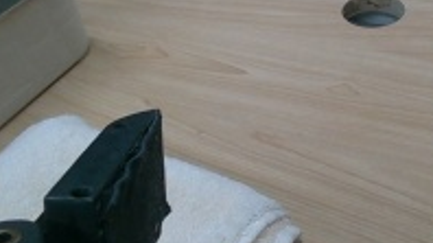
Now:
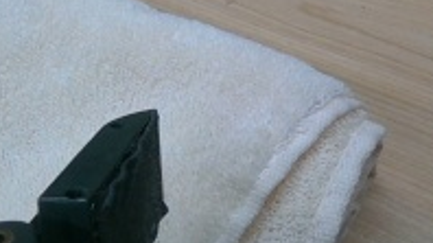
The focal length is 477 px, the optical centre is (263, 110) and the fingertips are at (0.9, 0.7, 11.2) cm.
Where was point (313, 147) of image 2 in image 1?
out of view
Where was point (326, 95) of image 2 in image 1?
[261, 209]
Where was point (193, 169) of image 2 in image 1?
out of view
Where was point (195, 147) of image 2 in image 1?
out of view
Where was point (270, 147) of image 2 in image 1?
out of view
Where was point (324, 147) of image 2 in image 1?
out of view
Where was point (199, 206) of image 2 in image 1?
out of view
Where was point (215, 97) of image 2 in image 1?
[189, 213]
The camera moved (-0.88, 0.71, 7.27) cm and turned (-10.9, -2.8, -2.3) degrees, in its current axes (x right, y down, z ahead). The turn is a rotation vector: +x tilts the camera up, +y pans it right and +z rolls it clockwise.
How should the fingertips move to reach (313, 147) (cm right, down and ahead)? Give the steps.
Same point in image 1: out of view, so can't triangulate
Estimated depth ≈ 11.9 cm
Right of the camera = (x − centre x) × depth / focal length = (313 − 263) × 11.9 / 477 = 1.2 cm
Down from the camera = (y − centre y) × depth / focal length = (147 − 110) × 11.9 / 477 = 0.9 cm
Offset = (right, down, depth) − fingertips = (1.2, 0.9, 11.9) − (0.9, 0.7, 11.2) = (0.3, 0.2, 0.7) cm
Between the fingers? maybe
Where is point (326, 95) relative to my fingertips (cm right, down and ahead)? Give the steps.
Same point in image 1: (261, 209)
Lens distortion: small
With the camera's turn undone = (261, 209) rotated by (10.9, 2.8, 2.3) degrees = (282, 117)
Shift in x = 282 − 326 = -44 px
Pixels from centre = 282 − 263 = 19 px
Depth = (focal length × move right − pixels from centre × move ahead) / shift = (477 × (-0.88) − 19 × 7.27) / (-44) = (-419.76 − 138.13) / (-44) = -557.89 / (-44) = 12.7 cm
Right of the camera = (x − centre x) × depth / focal length = (326 − 263) × 12.7 / 477 = 1.7 cm
Down from the camera = (y − centre y) × depth / focal length = (95 − 110) × 12.7 / 477 = -0.4 cm
Offset = (right, down, depth) − fingertips = (1.7, -0.4, 12.7) − (0.9, 0.7, 11.2) = (0.8, -1.1, 1.5) cm
Between the fingers? no
